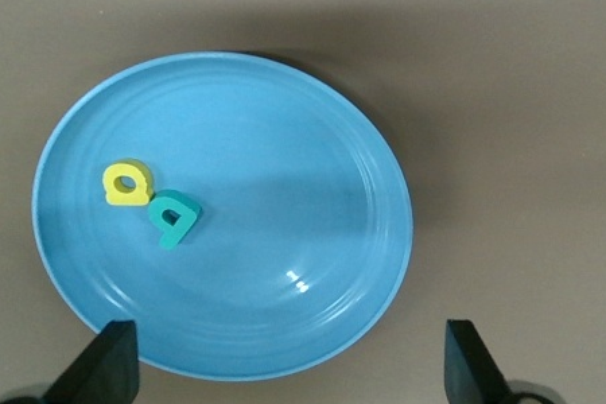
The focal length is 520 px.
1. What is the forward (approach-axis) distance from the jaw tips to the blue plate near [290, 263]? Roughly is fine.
14 centimeters.
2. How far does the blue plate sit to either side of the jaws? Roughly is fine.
From here, 1 centimeter left.
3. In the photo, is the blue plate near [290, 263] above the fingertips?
Yes.
